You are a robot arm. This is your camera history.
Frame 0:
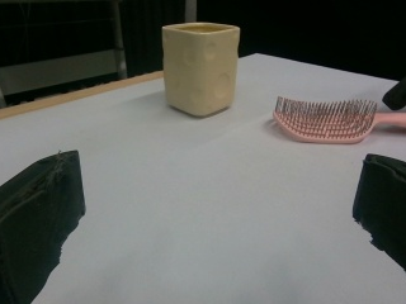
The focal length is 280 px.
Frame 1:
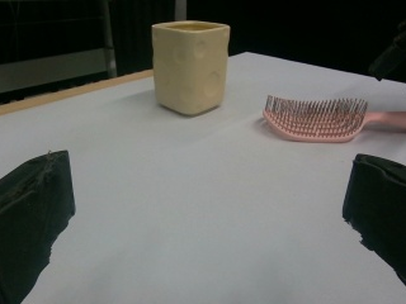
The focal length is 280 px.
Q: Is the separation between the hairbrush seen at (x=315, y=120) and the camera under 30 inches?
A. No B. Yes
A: B.
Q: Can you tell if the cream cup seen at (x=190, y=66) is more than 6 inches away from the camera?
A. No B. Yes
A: B.
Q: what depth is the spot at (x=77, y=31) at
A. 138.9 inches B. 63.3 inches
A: B.
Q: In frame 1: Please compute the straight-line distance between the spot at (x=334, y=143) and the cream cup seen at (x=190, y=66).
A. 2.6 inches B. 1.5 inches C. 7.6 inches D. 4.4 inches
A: C.
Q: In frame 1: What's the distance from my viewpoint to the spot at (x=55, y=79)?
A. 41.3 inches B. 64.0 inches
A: B.
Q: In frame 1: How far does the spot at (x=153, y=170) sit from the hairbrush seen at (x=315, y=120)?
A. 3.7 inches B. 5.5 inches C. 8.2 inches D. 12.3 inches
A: C.
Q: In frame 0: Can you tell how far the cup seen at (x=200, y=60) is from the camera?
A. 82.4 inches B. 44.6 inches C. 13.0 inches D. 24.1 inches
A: C.
